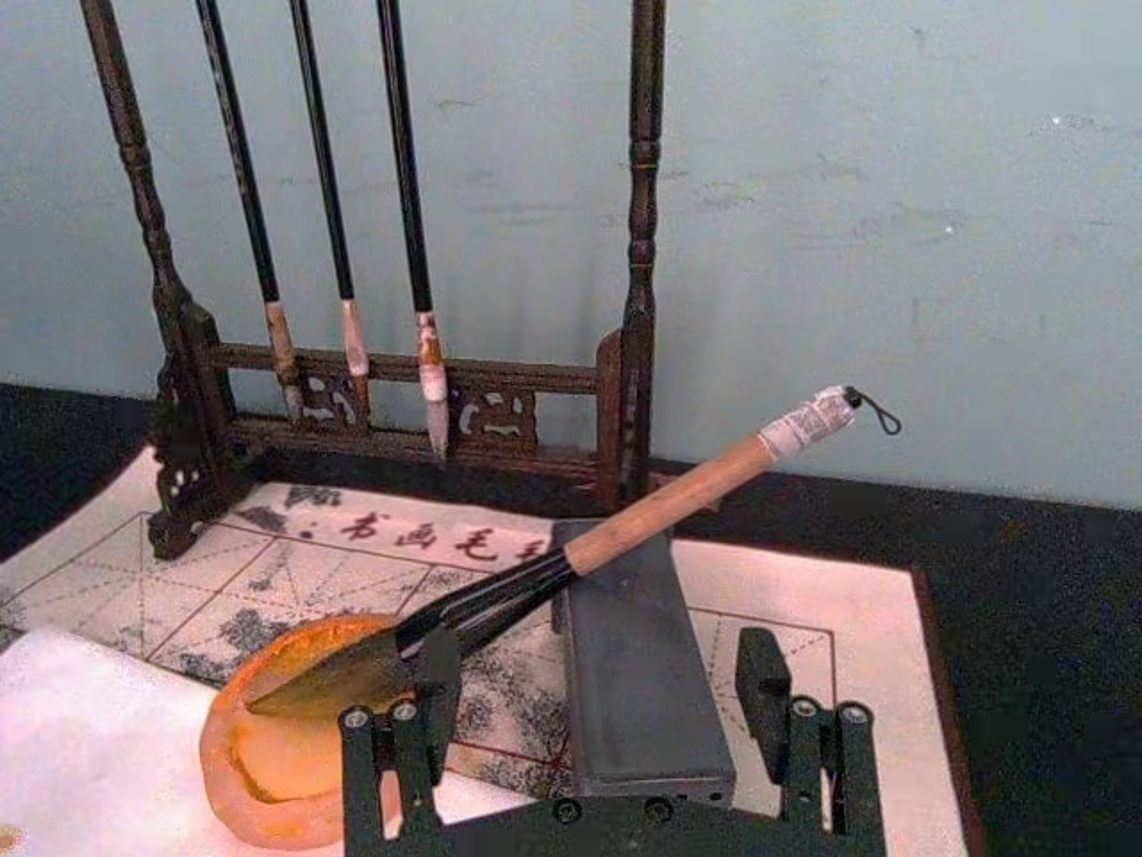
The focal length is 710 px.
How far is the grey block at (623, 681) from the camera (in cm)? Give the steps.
Actual size: about 4.5 cm
Endpoints: (568, 697), (702, 660)
Size in the image = sqrt((702 - 568)^2 + (697 - 660)^2) = 139 px
Depth = focal length * actual size / size in the image = 710 * 4.5 / 139 = 23.0 cm
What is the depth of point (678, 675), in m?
0.225
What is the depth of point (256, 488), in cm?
44.8
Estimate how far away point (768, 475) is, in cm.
44.5
